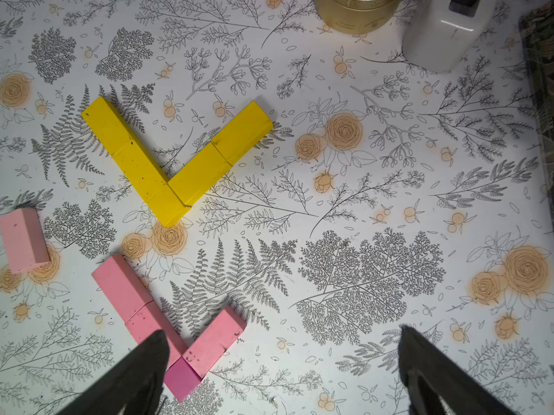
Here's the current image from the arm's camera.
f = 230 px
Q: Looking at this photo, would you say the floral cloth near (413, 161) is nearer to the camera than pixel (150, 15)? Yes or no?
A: yes
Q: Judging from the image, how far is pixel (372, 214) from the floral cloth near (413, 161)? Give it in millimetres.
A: 68mm
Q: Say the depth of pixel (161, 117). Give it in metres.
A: 0.270m
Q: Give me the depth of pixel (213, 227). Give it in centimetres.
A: 25.5cm
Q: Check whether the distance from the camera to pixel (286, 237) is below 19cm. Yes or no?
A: no
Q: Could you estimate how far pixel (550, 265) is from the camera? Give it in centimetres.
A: 22.5cm
